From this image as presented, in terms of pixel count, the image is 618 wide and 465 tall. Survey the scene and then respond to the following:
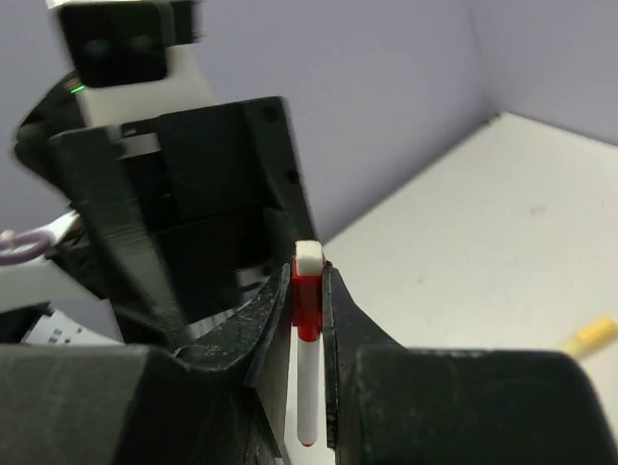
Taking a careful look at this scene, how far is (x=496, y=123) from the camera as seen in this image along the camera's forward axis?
817 mm

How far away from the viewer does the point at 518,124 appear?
2.559 ft

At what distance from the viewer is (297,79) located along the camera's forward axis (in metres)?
0.70

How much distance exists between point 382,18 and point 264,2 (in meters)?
0.22

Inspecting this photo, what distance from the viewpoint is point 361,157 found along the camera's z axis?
0.82 m

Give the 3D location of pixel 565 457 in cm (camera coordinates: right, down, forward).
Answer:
(1.9, 1.7, 2.9)

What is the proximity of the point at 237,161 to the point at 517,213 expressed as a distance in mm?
582

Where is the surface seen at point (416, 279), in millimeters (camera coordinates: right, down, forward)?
(178, 78, 655)

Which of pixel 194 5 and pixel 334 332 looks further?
pixel 194 5

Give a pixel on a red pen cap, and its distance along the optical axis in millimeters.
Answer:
(306, 302), 140 millimeters

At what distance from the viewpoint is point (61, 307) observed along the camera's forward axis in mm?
709

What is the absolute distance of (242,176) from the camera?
199 mm

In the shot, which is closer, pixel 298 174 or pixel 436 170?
pixel 298 174

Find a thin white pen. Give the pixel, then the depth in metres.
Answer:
[306, 392], 0.173 metres

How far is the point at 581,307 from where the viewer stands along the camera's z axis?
1.628 ft

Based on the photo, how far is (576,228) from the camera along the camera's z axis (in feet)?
1.87

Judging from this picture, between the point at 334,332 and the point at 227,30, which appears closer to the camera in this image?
the point at 334,332

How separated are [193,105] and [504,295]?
51.6 centimetres

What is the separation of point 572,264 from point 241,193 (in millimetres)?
527
